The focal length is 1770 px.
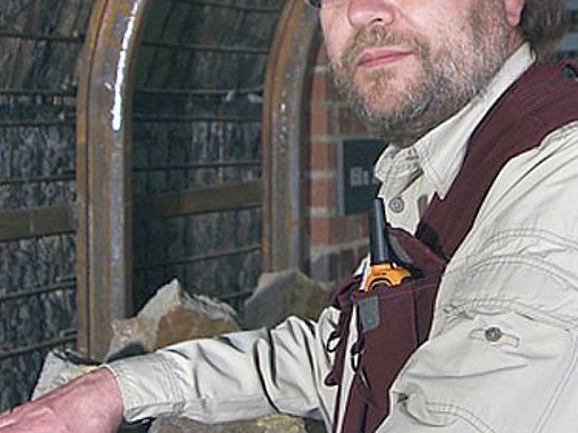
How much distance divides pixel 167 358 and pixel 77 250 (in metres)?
2.13

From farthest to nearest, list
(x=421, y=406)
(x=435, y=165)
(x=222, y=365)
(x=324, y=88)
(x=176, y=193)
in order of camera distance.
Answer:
(x=324, y=88)
(x=176, y=193)
(x=222, y=365)
(x=435, y=165)
(x=421, y=406)

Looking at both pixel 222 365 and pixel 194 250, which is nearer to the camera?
pixel 222 365

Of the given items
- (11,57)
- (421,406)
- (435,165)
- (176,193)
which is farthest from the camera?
(176,193)

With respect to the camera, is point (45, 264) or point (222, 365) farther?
point (45, 264)

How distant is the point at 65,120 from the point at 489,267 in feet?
9.79

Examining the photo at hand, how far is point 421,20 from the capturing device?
1.93m

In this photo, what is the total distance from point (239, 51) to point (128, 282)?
4.51 feet

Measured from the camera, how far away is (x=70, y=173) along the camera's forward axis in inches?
176

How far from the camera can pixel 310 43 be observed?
225 inches

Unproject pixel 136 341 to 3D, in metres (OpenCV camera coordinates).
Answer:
(-0.34, 0.27, 3.89)

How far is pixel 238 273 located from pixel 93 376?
11.0 ft

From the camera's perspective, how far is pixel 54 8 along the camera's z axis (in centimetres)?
425

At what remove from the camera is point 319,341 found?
236 centimetres

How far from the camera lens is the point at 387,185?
6.63ft

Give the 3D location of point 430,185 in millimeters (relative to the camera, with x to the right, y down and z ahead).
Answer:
(155, -34, 1931)

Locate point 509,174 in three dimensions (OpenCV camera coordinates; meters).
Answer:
(0.21, -0.04, 1.68)

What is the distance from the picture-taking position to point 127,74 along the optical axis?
432 cm

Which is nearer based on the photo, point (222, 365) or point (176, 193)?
point (222, 365)

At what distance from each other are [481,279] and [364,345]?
0.22 m

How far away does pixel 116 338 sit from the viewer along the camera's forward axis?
3.96 metres

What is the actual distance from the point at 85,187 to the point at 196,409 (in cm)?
208

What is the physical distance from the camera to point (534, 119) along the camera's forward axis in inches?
69.3
